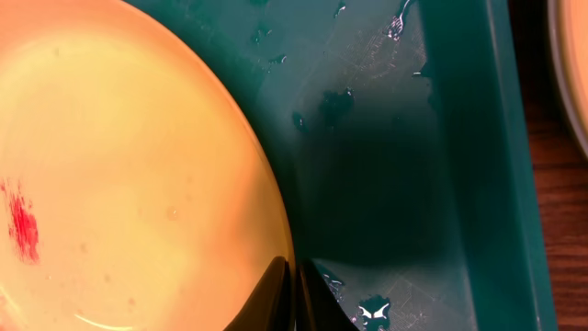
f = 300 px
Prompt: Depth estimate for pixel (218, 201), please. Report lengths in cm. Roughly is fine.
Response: 11 cm

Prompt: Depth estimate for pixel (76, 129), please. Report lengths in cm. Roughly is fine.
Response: 12 cm

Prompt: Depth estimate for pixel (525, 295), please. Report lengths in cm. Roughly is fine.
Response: 9 cm

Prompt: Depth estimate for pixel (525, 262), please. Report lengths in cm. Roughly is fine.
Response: 9 cm

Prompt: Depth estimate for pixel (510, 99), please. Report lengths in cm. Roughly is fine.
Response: 8 cm

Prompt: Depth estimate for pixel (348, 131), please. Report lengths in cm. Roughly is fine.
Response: 10 cm

